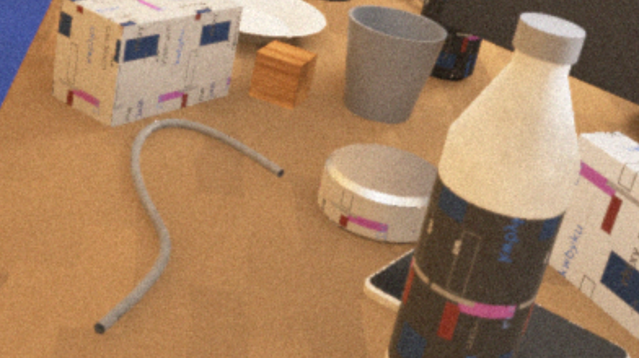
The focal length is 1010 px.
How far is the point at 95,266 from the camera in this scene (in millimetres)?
571

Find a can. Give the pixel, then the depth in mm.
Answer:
(377,192), 643 mm

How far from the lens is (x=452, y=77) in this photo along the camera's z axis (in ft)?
3.156

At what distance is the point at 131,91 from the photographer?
72.9 centimetres

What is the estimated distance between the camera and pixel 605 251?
2.073ft

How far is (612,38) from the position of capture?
0.774m

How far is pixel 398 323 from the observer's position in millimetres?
511

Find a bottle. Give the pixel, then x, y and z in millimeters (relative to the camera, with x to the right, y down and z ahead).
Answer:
(488,233), at (77, 25, 458)

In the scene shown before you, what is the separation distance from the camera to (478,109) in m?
0.458
